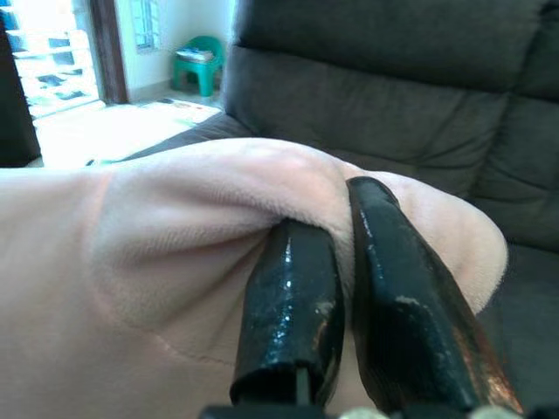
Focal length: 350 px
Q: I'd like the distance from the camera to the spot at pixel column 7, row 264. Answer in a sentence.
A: The depth is 100 mm.
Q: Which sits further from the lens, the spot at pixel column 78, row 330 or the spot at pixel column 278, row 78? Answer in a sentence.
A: It would be the spot at pixel column 278, row 78.
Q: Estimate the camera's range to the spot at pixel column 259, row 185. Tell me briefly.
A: About 73 mm.
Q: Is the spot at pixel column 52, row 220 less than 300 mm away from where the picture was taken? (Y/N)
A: Y
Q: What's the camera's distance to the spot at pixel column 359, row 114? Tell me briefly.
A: 825 mm, roughly.
